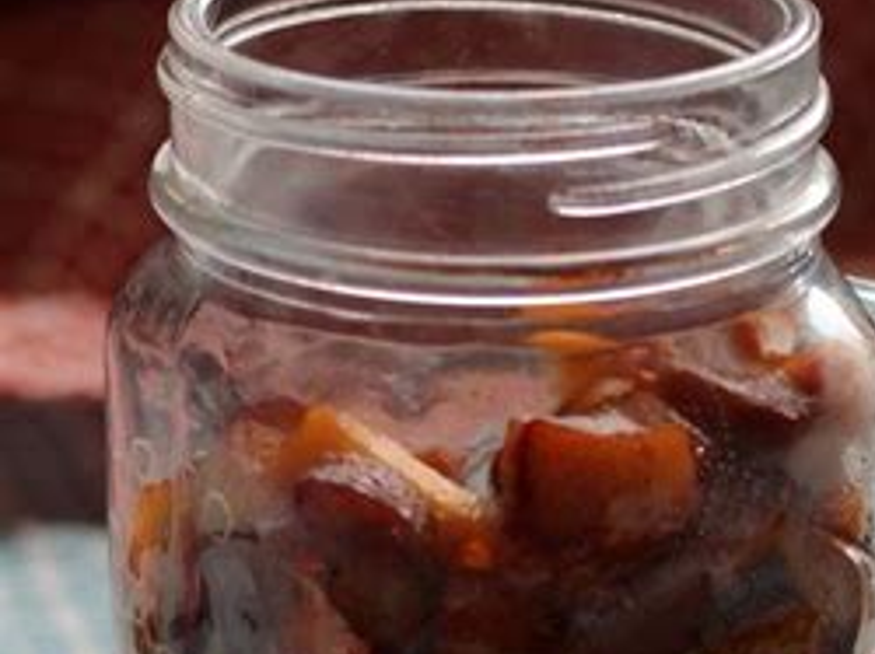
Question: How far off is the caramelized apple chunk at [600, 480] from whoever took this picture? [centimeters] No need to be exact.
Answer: 49 cm.

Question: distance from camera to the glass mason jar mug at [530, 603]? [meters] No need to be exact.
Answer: 0.49 m.

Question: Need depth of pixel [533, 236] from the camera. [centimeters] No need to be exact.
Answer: 50 cm.

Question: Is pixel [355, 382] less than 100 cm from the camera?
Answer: Yes.

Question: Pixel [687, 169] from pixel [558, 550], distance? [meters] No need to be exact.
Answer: 0.04 m.

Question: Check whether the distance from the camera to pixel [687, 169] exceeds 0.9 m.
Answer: No.

